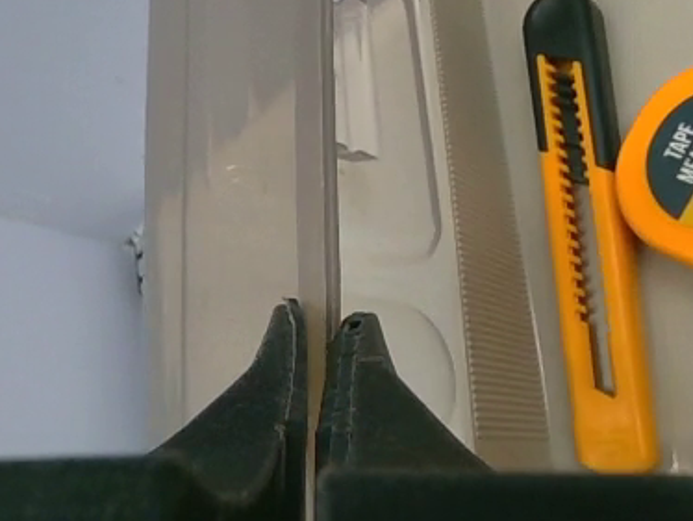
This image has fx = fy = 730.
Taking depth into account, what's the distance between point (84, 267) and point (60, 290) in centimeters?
4.5
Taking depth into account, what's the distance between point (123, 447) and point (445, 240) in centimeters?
58.8
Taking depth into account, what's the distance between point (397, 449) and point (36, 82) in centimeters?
62.5
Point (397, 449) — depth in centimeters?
7.8
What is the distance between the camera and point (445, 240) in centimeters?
22.9
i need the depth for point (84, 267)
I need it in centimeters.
80.0
